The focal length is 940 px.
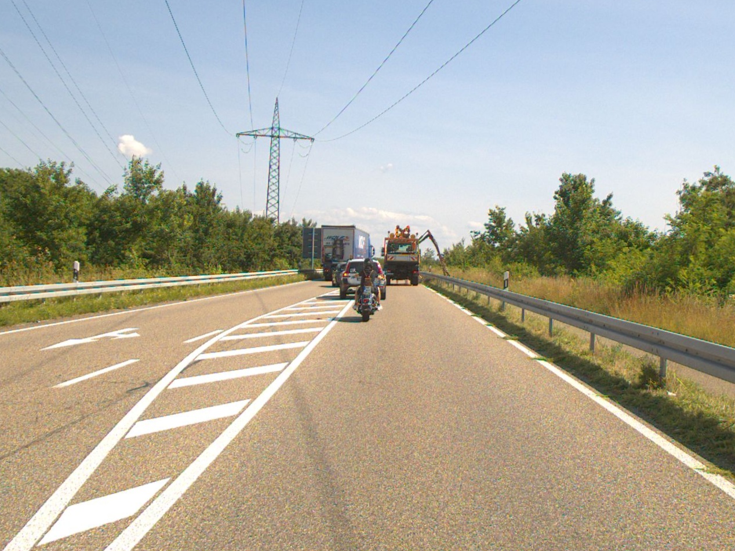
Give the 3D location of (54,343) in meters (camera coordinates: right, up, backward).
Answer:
(-5.43, -1.12, -16.50)

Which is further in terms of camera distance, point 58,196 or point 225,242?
point 225,242

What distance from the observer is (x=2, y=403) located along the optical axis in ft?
32.6

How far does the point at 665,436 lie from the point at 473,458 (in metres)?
2.00

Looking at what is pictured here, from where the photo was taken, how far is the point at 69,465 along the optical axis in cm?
704

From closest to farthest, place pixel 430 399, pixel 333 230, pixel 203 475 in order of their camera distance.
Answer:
pixel 203 475 < pixel 430 399 < pixel 333 230

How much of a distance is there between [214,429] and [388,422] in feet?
5.35

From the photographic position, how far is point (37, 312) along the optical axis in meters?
22.0

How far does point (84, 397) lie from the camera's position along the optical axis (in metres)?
10.4

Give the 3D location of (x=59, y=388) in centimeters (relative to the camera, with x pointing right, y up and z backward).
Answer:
(-358, -125, -1110)

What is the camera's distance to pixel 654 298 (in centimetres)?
2406

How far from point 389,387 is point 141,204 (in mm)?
37109

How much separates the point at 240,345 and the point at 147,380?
489 centimetres

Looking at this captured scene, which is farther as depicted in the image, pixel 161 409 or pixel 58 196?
pixel 58 196

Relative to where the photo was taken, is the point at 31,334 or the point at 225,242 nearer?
the point at 31,334

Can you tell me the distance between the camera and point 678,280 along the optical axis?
28.1m

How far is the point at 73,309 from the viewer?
23931 mm

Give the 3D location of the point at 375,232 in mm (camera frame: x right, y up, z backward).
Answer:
(663, 3101, -70822)

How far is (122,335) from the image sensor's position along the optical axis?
60.0 feet

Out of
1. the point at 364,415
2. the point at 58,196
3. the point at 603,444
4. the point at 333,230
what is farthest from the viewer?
the point at 333,230

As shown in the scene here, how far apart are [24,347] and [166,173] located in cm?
3268

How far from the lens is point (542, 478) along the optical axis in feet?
21.9

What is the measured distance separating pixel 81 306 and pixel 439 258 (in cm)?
4422
